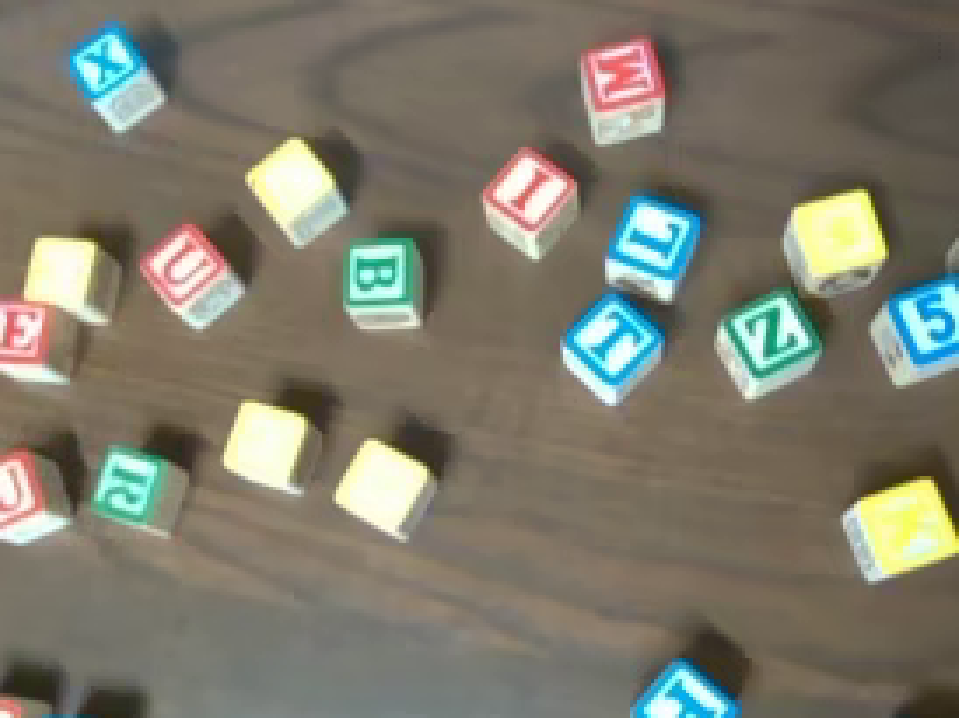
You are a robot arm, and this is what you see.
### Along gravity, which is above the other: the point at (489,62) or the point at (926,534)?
It's the point at (926,534).

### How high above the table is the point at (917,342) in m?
It's 0.031 meters up.

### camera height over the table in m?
It's 0.480 meters up.

